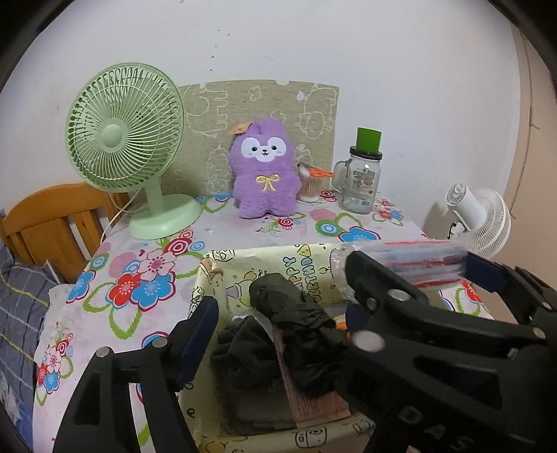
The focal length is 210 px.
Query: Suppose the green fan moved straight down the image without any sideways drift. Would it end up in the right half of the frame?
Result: No
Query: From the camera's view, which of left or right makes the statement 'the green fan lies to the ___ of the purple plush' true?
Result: Left
